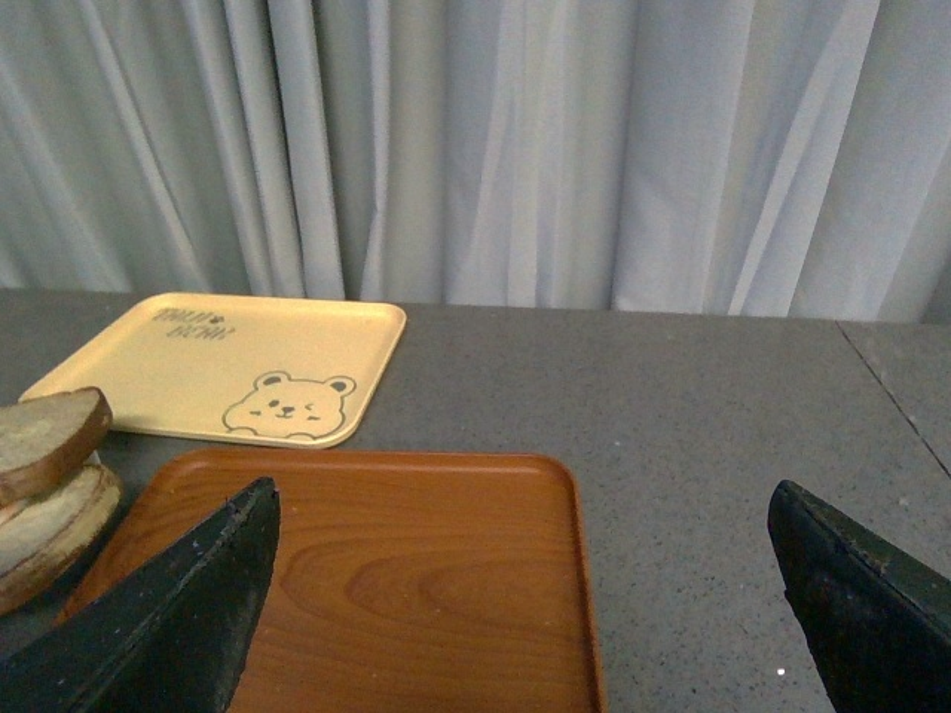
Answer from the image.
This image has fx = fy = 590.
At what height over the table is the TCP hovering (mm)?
242
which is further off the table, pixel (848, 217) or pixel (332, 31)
pixel (332, 31)
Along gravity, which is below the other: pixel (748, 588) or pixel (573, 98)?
pixel (748, 588)
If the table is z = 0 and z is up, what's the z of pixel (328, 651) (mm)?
0
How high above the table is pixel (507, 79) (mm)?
238
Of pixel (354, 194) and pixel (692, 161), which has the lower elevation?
pixel (354, 194)
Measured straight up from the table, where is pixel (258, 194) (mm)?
124
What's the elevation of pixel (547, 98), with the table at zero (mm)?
219
